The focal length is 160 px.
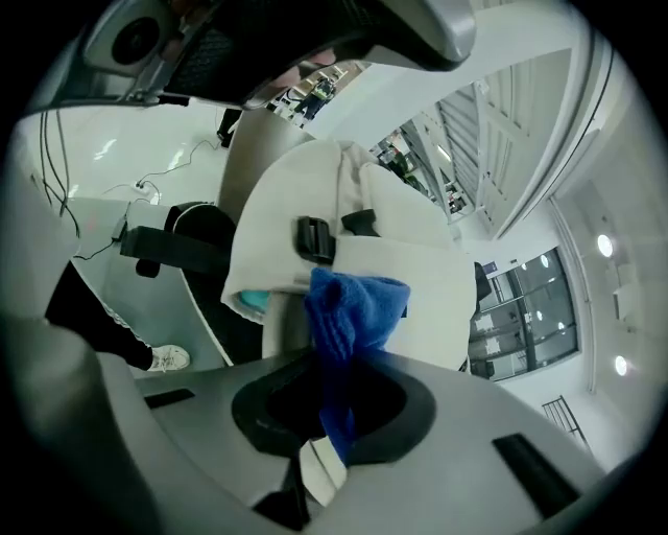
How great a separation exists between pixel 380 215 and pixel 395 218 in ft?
0.062

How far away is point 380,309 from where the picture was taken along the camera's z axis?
0.324 ft

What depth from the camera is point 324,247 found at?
4.43 inches

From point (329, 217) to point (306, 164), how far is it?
0.056 meters

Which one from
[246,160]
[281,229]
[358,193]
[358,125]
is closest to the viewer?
[281,229]

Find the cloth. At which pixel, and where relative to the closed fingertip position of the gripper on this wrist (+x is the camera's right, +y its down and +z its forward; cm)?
(351,303), offset (1.4, -3.3, -2.0)

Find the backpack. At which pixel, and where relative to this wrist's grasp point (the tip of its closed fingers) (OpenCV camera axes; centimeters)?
(397,250), offset (5.7, -6.8, 2.1)

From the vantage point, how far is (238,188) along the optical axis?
0.172 m

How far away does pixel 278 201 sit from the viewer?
0.352 ft

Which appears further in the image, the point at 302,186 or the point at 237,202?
the point at 237,202

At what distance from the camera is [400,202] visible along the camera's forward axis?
16.1 centimetres

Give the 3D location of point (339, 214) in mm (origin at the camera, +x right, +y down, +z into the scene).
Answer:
(1, -47, 135)

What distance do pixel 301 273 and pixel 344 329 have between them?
0.149ft

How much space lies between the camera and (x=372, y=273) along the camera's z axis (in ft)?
0.384

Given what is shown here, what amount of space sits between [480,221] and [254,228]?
243.23 inches

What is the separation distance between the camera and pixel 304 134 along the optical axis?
382mm

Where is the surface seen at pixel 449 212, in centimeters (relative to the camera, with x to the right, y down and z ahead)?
(137.7, -68.6, 165.7)

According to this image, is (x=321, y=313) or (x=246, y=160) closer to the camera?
(x=321, y=313)

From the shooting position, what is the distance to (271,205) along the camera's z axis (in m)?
0.104
